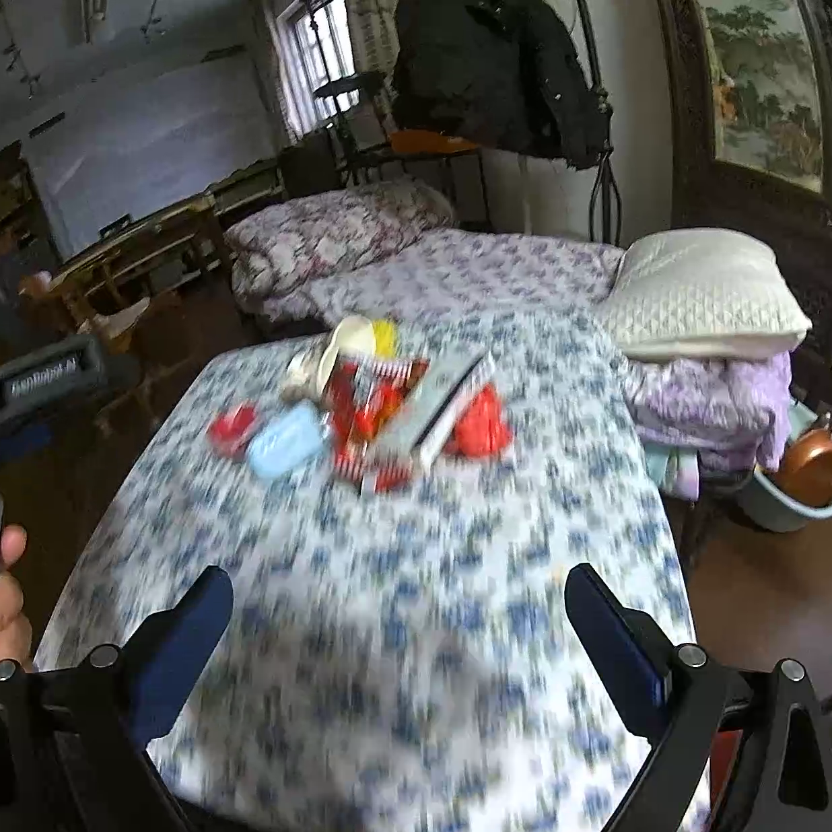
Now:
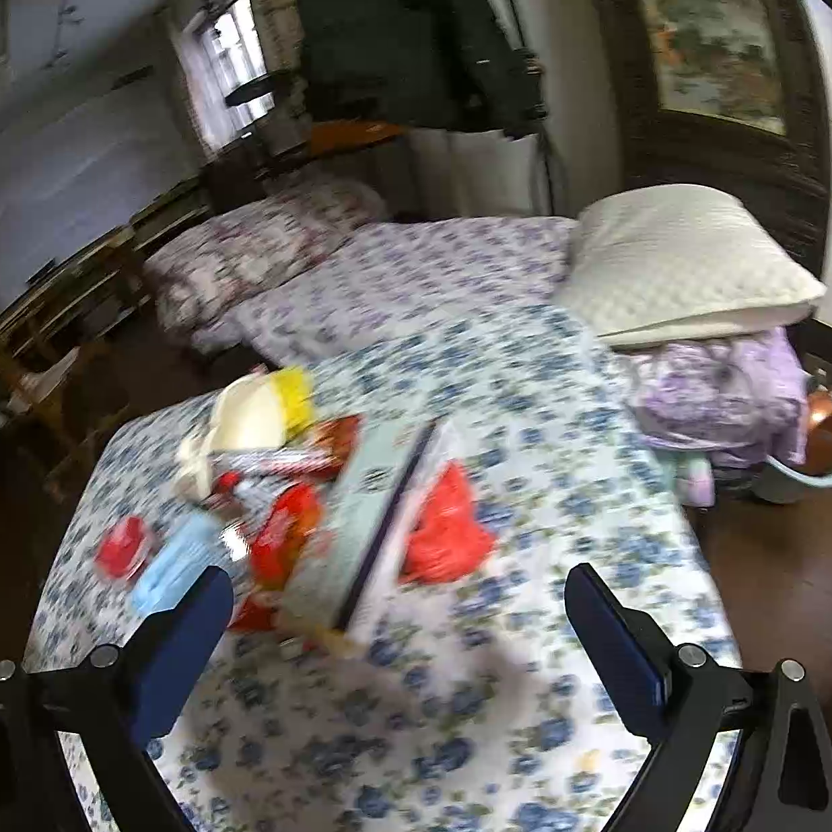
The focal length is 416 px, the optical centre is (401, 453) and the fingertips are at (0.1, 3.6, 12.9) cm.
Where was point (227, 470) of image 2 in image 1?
[349, 362]
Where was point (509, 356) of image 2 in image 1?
[539, 338]
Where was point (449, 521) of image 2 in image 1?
[485, 417]
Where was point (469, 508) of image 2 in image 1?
[498, 414]
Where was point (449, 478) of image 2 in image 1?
[488, 392]
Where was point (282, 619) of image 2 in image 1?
[367, 456]
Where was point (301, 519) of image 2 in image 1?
[387, 404]
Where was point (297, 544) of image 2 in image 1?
[383, 417]
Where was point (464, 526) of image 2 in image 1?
[494, 423]
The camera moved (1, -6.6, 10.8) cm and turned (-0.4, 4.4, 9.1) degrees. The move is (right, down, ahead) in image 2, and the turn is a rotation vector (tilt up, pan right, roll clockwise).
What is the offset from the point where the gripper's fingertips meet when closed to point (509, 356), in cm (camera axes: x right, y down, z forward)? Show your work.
Match in image 1: (539, 338)
Lens distortion: too large to triangulate
Depth by eye ≈ 30.5 cm
Right of the camera ≈ 8.3 cm
Down from the camera ≈ -7.4 cm
Offset = (right, down, depth) - fingertips = (8.3, -7.4, 30.5) - (0.1, 3.6, 12.9) = (8.2, -11.0, 17.6) cm
Is that point where the fingertips would close? no
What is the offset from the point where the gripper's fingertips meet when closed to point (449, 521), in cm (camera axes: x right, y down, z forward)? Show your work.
Match in image 1: (485, 417)
Lens distortion: small
Without the rotation = (485, 417) rotated by (0.4, -4.4, -9.1) degrees = (446, 404)
Parallax in y = 404 - 521 = -117 px
Pixels from centre = 404 - 453 = -49 px
Depth = (focal length * move down - pixels from centre * move ahead) / parallax = (416 * (-6.6) - (-49) * 10.8) / (-117) = (-2745.6 - (-529.2)) / (-117) = -2216.4 / (-117) = 18.9 cm
Right of the camera = (x - centre x) * depth / focal length = (449 - 401) * 18.9 / 416 = 2.2 cm
Down from the camera = (y - centre y) * depth / focal length = (521 - 453) * 18.9 / 416 = 3.1 cm
Offset = (right, down, depth) - fingertips = (2.2, 3.1, 18.9) - (0.1, 3.6, 12.9) = (2.1, -0.5, 6.0) cm
Is that point where the fingertips would close? no
